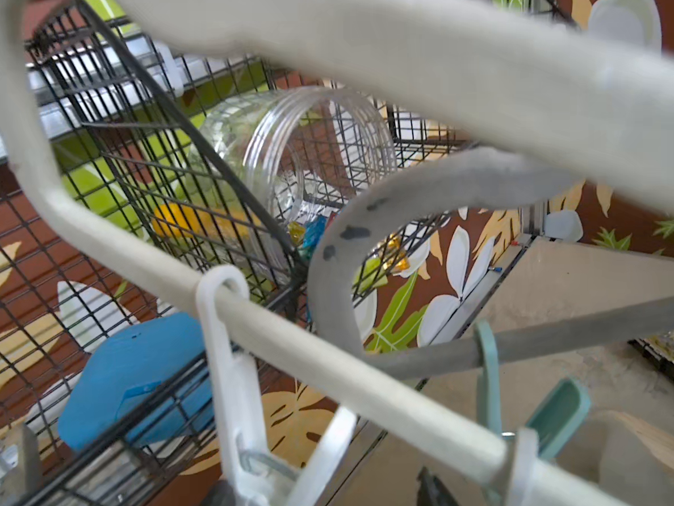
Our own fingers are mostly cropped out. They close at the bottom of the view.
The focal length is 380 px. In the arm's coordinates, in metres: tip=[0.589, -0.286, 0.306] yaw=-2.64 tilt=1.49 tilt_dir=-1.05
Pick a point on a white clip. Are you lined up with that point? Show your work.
White clip: pixel (271, 496)
Spot straight below the gripper: (330, 499)
Error right in the image ≈ -0.011 m
Error up in the image ≈ -0.003 m
Image right, in the arm's axes = (cos(yaw), sin(yaw)) = (cos(-2.64), sin(-2.64)) = (-0.877, -0.481)
Image up, in the arm's axes = (-sin(yaw), cos(yaw)) = (0.481, -0.877)
Move = error right × image right + error up × image up = -0.011 × (-0.877, -0.481) + (-0.003) × (0.481, -0.877) = (0.008, 0.008) m
Goal = tip + move = (0.589, -0.286) + (0.008, 0.008) = (0.597, -0.278) m
Distance to move = √(0.008² + 0.008²) = 0.011 m
Lined up (within 0.02 m)? 0.011 < 0.02, so yes
